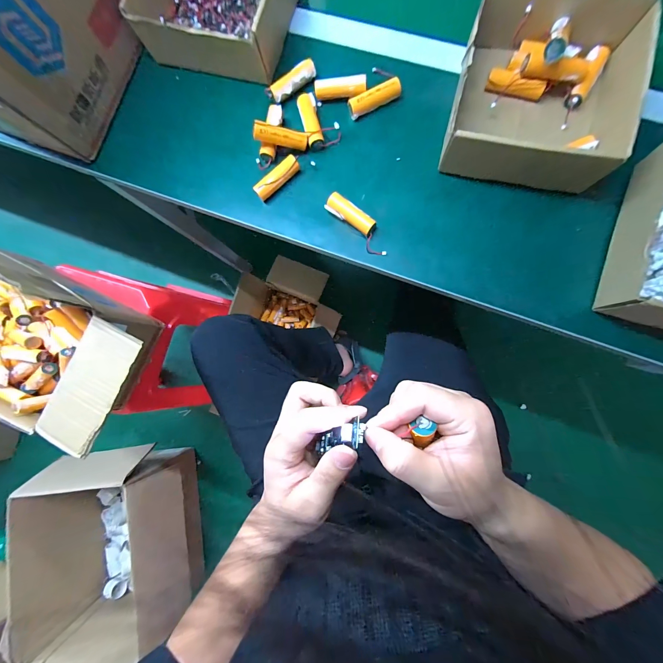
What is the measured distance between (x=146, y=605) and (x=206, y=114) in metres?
1.258

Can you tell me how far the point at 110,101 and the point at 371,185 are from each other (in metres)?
0.424

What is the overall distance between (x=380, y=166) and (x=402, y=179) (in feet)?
0.122

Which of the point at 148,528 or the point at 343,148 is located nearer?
the point at 343,148

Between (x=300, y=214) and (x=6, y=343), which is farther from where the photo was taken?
(x=6, y=343)

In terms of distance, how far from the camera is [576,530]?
30.1 centimetres

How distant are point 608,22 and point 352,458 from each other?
1.944ft

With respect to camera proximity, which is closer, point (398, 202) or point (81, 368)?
point (398, 202)

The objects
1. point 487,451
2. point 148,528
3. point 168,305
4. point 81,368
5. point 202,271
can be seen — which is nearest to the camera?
point 487,451

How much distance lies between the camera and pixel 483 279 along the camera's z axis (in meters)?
0.386

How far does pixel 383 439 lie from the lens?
205 mm

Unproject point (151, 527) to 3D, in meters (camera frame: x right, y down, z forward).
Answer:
(-0.557, 0.605, 0.886)

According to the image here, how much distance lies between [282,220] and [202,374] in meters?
0.388

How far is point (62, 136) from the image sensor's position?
15.92 inches

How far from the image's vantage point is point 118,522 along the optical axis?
116.4 cm

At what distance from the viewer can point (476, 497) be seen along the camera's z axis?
204 millimetres

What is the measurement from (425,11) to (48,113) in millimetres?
842

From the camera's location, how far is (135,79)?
45.9cm

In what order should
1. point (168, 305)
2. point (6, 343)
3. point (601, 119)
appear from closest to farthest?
point (601, 119) < point (6, 343) < point (168, 305)

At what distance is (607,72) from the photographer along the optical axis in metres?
0.371

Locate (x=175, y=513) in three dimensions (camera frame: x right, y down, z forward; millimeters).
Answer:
(-525, 614, 967)

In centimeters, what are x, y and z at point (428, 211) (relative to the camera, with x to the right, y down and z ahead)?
(13.5, -16.6, 39.8)

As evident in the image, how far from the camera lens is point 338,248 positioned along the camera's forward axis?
408 millimetres
